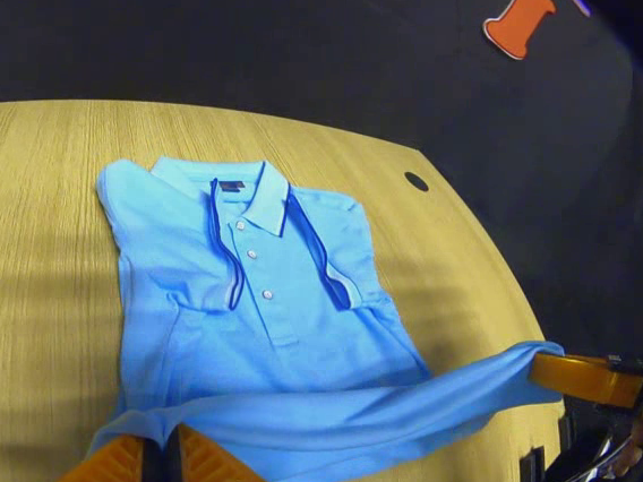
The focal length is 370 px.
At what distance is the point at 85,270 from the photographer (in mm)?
250

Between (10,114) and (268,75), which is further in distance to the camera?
(268,75)

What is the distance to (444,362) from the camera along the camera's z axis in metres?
0.39

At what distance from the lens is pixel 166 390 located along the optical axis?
21.0 cm

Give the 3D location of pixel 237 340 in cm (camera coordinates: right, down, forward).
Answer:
(-6.4, 8.9, 27.3)

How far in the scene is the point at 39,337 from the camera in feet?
0.63

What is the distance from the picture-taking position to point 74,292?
0.23m

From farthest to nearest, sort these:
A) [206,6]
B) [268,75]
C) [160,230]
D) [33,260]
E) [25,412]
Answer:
[268,75] → [206,6] → [160,230] → [33,260] → [25,412]

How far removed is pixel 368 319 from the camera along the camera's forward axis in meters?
0.36

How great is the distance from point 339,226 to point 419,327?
16.1 centimetres

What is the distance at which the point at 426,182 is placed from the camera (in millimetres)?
733

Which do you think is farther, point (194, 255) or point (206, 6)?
point (206, 6)

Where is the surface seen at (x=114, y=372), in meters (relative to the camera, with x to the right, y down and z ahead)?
(-0.138, 0.107, 0.207)

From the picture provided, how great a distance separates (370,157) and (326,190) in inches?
8.62

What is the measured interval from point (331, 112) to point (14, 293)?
627mm

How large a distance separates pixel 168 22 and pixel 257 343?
46.8 cm

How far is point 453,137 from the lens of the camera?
2.708ft

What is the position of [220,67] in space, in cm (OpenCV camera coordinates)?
(-12.6, -31.0, 49.5)

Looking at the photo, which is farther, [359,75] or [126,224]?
[359,75]

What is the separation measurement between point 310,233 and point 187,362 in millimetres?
221

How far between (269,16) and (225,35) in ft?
0.25

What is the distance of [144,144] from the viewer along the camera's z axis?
0.41m

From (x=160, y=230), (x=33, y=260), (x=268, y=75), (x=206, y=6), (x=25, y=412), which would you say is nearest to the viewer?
(x=25, y=412)
